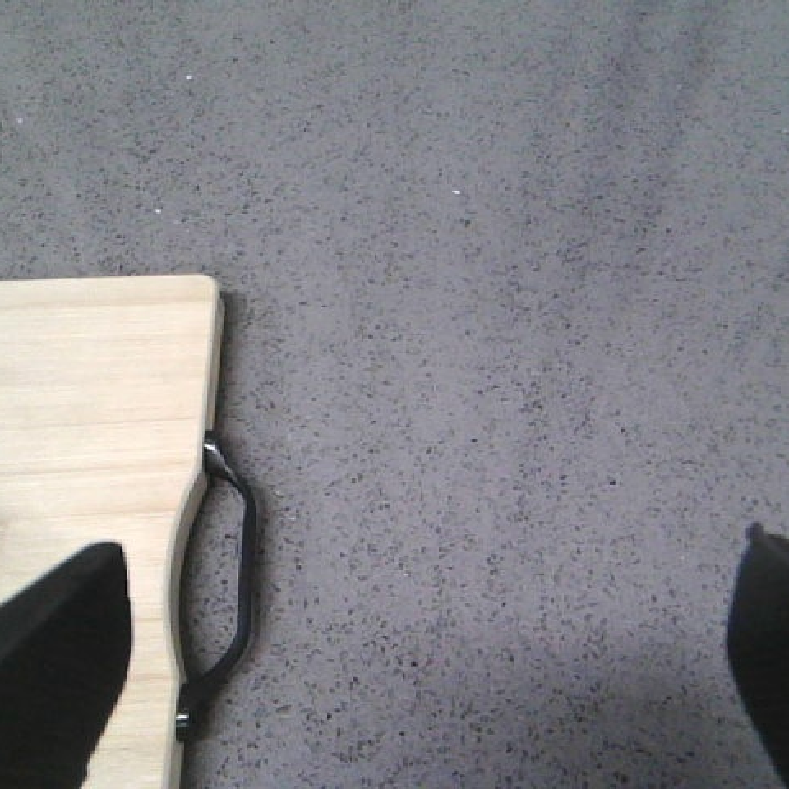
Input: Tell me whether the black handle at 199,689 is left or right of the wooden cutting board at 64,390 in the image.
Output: right
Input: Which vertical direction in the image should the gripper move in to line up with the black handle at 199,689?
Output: down
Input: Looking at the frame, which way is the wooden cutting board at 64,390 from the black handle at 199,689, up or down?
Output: up
